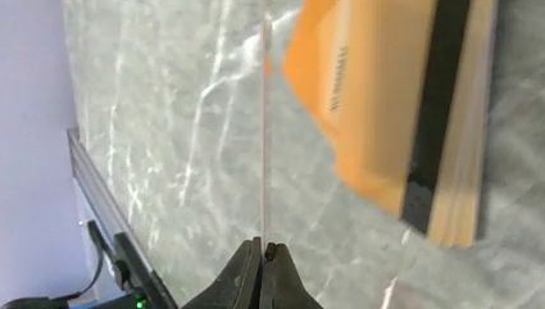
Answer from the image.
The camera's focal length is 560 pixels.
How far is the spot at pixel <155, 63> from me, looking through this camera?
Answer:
37.4 centimetres
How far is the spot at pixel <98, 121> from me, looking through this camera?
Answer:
56.5 centimetres
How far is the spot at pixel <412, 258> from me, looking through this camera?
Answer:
18.9 centimetres
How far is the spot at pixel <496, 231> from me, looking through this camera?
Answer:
15.5 centimetres
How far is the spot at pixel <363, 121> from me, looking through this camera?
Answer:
18.6 centimetres
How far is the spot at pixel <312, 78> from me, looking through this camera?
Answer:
21.6 centimetres
